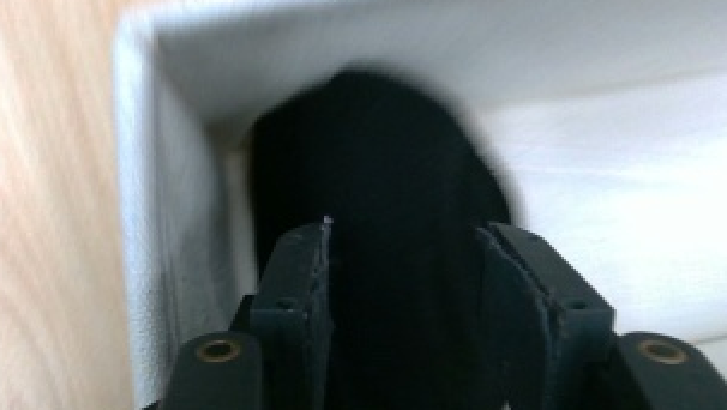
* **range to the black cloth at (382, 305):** 169 mm.
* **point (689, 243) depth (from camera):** 194 mm.
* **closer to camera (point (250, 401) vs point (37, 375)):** Point (250, 401).
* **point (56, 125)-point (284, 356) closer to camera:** Point (284, 356).
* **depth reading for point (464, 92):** 177 mm.
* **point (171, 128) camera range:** 98 mm.
